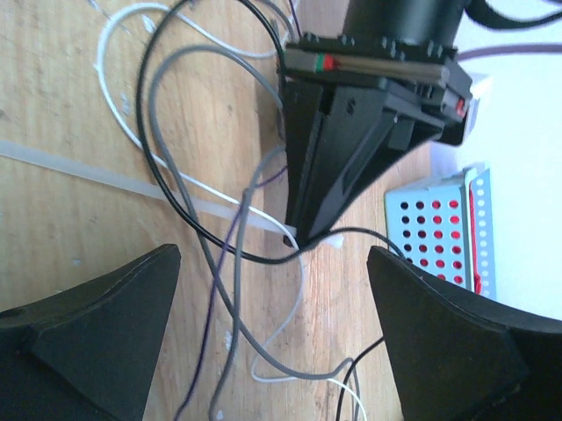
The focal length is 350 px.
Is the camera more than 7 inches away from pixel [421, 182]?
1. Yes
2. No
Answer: 1
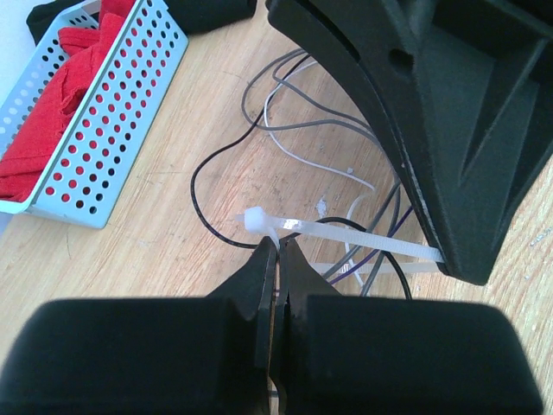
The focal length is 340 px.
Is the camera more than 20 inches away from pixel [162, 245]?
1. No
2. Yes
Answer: 1
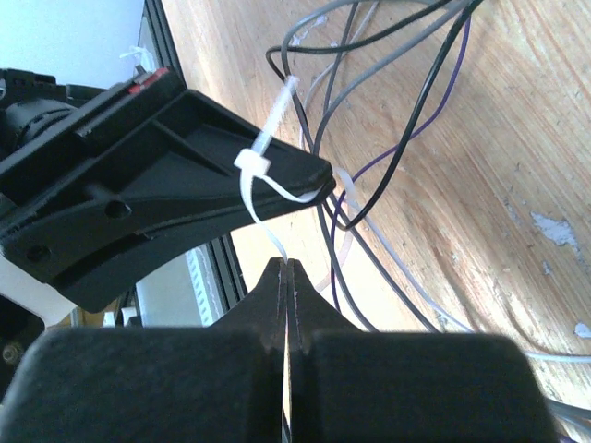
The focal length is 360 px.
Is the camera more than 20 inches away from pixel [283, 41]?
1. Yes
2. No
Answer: 2
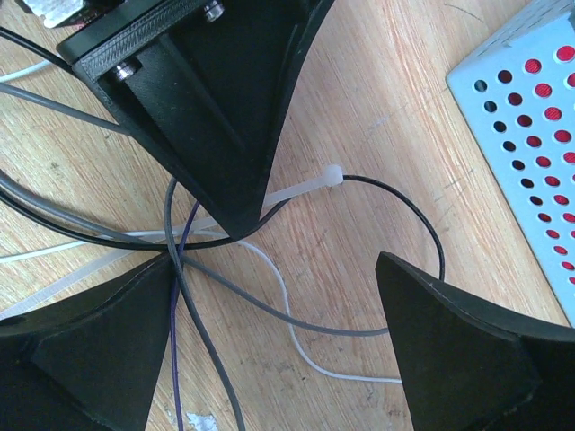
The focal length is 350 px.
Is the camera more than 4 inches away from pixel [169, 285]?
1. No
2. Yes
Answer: 2
